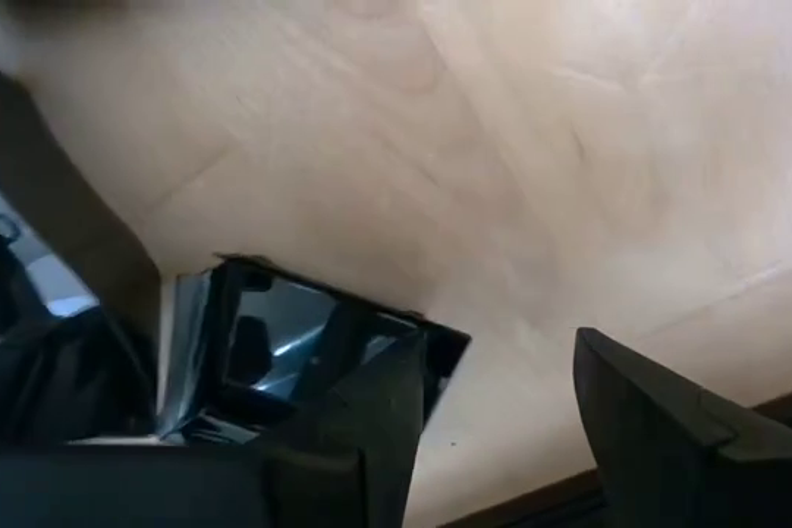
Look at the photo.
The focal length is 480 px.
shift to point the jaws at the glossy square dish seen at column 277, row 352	Left by 54 mm; down by 7 mm
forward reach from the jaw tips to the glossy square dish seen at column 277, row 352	9 mm
